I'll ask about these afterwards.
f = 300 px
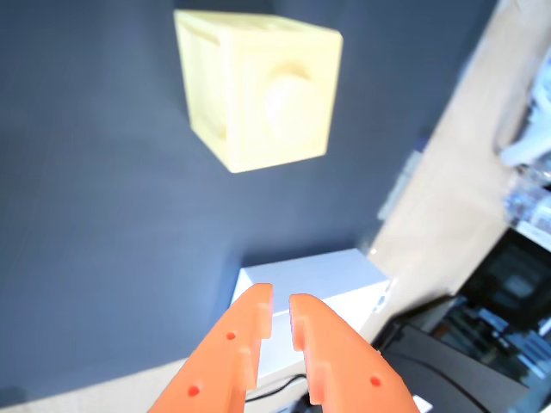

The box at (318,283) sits 238 mm from the camera.
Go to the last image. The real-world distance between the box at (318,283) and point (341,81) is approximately 148 mm.
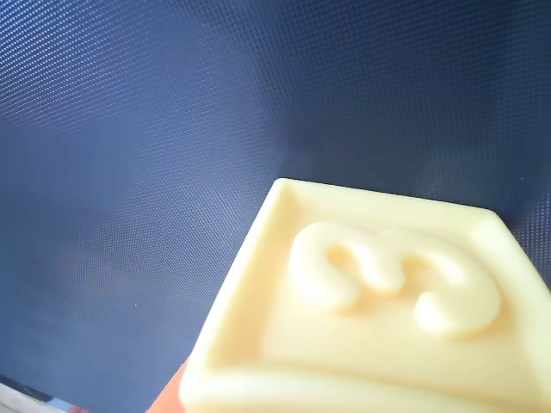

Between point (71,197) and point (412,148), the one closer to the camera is point (412,148).
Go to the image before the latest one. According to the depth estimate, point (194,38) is 103 mm from the camera.
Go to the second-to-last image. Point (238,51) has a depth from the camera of 86 mm.
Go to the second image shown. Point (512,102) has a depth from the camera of 103 mm.
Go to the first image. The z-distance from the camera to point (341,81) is 170 mm.
